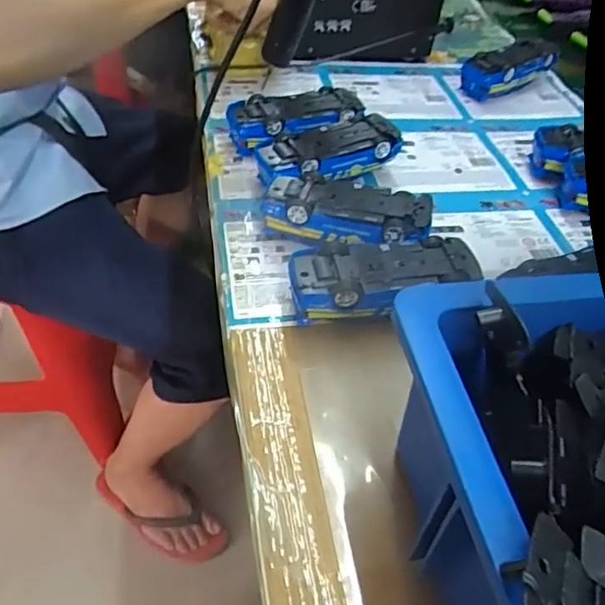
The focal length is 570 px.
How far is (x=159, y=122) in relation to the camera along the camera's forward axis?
1083mm

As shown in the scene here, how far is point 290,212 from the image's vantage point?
43.4 cm

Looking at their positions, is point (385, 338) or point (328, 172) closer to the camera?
point (385, 338)

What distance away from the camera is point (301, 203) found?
0.435m

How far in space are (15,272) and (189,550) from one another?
1.850ft

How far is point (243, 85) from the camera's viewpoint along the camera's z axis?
26.04 inches

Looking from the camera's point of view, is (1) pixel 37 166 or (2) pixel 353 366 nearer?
(2) pixel 353 366

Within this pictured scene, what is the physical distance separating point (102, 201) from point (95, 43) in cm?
29.6

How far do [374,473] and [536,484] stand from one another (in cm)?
12.9

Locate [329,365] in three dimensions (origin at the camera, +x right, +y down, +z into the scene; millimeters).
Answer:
(18, 42, 384)

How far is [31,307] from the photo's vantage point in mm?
730

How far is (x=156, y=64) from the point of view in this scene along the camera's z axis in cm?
159.2

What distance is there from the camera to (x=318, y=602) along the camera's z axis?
278mm

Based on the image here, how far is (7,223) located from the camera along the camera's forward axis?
66.7 centimetres

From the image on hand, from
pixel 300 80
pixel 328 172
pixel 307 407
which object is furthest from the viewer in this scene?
pixel 300 80

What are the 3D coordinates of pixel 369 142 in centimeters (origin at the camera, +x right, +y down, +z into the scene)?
(5.9, -14.2, 50.6)

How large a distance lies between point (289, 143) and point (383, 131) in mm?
86

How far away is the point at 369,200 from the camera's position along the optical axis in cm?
43.8

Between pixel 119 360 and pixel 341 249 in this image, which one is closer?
pixel 341 249

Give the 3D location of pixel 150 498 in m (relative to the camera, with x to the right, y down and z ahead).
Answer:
(-0.260, 0.334, 0.980)

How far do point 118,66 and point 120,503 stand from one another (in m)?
1.169

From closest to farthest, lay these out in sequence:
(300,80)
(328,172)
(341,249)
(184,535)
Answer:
(341,249) → (328,172) → (300,80) → (184,535)

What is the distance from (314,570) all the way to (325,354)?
143mm
